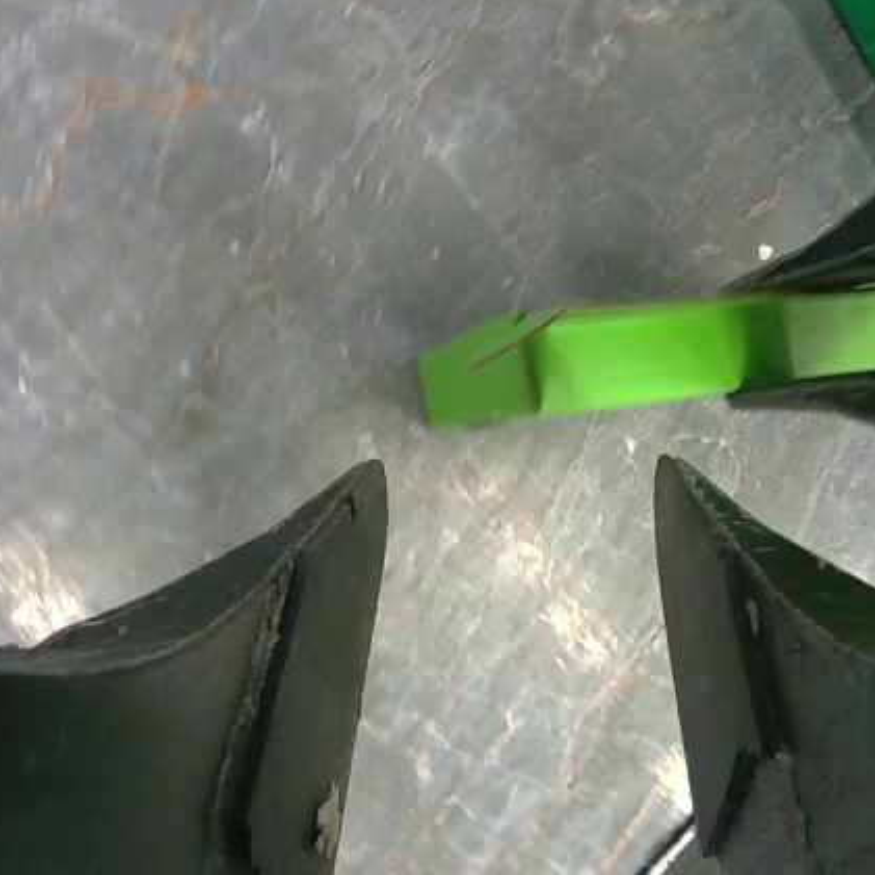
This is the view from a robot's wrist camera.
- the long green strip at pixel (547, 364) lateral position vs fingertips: right 0.7 cm
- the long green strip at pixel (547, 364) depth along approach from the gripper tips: 4.4 cm
